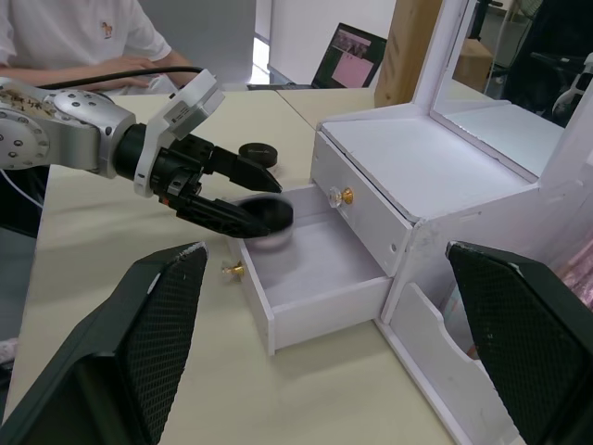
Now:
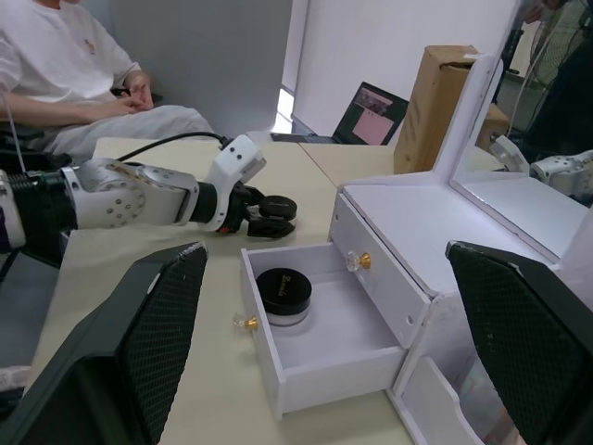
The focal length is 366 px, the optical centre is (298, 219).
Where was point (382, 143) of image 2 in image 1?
[362, 86]
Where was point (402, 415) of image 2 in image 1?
[390, 340]
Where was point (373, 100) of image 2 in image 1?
[352, 42]
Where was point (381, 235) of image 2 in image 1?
[361, 169]
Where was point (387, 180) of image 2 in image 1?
[366, 114]
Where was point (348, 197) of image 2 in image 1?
[327, 134]
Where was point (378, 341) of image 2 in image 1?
[364, 274]
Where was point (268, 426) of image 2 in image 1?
[261, 362]
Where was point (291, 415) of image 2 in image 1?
[283, 351]
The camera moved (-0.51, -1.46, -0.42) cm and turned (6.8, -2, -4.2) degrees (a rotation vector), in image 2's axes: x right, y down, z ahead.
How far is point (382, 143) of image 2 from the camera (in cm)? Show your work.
Same point in image 1: (362, 86)
Lens distortion: small
Corrected for the turn = (362, 86) rotated by (-6.8, 2, 4.2) degrees = (381, 138)
Disparity in y = 138 - 143 = -5 px, too small to triangulate
Depth ≈ 107.6 cm
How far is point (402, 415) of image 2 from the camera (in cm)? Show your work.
Same point in image 1: (390, 340)
Lens distortion: small
Corrected for the turn = (390, 340) rotated by (-6.8, 2, 4.2) degrees = (397, 399)
Disparity in y = 399 - 415 = -16 px
Pixels from centre = 399 - 219 = 180 px
Depth = (focal length × move down - pixels from centre × move ahead) / disparity = (366 × (-1.46) - 180 × (-0.42)) / (-16) = (-534.36 - (-75.6)) / (-16) = -458.76 / (-16) = 28.7 cm
